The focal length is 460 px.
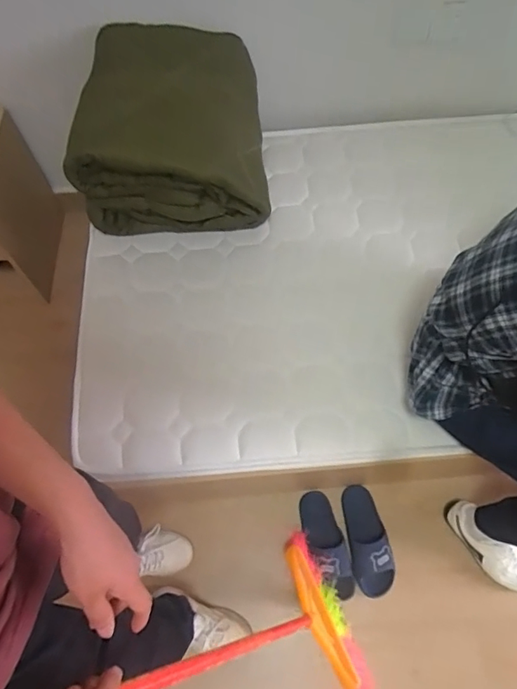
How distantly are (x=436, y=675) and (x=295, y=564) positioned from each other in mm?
530

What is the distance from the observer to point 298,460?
1.05 m

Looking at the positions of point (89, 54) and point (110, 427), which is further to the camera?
point (89, 54)

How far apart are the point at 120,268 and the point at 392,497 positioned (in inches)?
41.39

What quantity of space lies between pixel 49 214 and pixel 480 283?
1679mm

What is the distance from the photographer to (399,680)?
4.072 ft

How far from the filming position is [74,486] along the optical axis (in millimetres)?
421

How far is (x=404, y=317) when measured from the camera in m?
1.26

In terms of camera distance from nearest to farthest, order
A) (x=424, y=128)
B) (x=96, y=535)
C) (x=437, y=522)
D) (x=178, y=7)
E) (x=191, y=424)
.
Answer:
(x=96, y=535)
(x=191, y=424)
(x=178, y=7)
(x=437, y=522)
(x=424, y=128)

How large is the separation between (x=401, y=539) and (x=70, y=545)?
1.19 m

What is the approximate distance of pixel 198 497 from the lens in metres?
1.41

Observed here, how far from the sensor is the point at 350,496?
4.593 ft

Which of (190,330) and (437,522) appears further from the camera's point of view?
(437,522)

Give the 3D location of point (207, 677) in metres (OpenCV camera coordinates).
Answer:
(-0.136, 0.889, 1.232)

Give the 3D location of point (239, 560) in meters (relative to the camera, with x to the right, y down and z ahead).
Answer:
(-0.056, 0.622, 1.331)

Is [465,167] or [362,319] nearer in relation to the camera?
[362,319]

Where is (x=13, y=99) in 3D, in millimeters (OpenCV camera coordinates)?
(-790, -790, 1488)

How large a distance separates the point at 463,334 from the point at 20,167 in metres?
1.74

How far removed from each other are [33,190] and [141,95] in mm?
827

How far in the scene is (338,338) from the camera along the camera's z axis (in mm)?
1250

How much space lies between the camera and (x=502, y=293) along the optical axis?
28.79 inches

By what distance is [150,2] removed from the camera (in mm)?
1217

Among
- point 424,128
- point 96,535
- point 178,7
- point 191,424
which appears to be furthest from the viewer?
point 424,128
